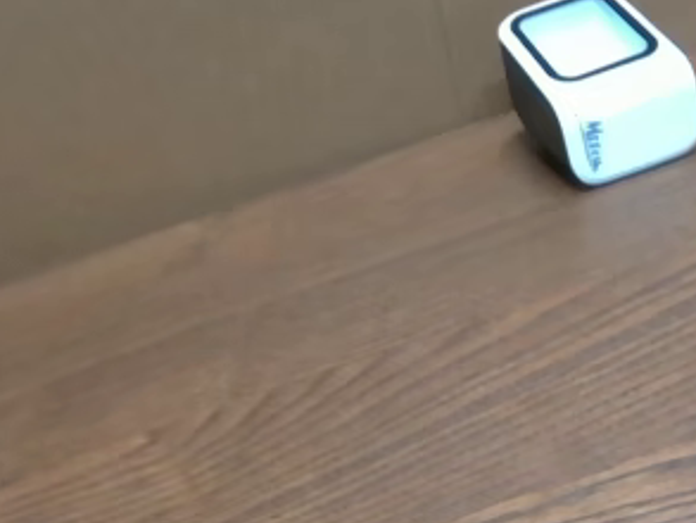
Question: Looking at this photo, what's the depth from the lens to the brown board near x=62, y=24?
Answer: Roughly 562 mm.

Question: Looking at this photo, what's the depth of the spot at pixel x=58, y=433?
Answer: Roughly 424 mm.

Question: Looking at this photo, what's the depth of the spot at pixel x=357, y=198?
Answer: Roughly 567 mm.

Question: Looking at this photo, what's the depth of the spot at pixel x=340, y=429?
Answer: Roughly 361 mm.

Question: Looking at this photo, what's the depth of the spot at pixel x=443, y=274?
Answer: Roughly 447 mm.

